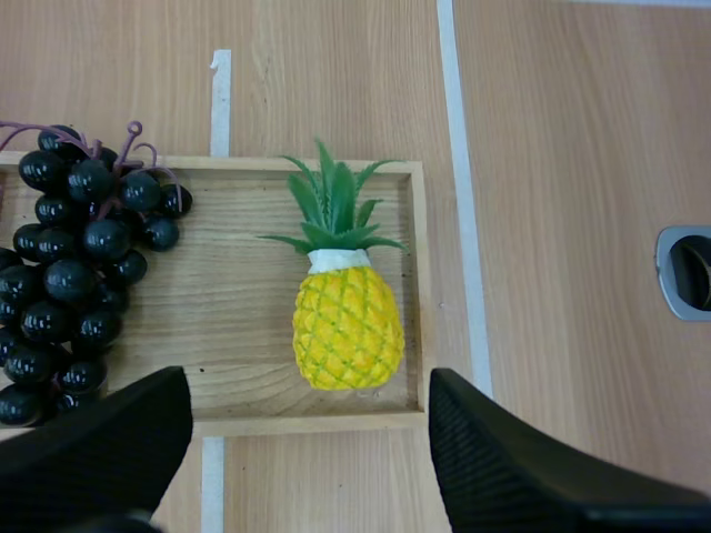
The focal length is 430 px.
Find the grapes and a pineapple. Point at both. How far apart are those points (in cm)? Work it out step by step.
Grapes: pixel (77, 267), depth ~ 20.6 cm
Pineapple: pixel (344, 322), depth ~ 20.6 cm
Gap in the image plane ~ 13.1 cm
Depth gap = 20.6 - 20.6 = 0.0 cm
Total distance = sqrt(gap in the image plane**2 + depth gap**2) = sqrt(13.1**2 + 0.0**2) = 13.1 cm
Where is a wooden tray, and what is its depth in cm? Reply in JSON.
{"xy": [239, 298], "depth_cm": 26.0}
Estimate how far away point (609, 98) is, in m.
0.325
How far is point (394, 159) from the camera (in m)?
0.297
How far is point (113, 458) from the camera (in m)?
0.082
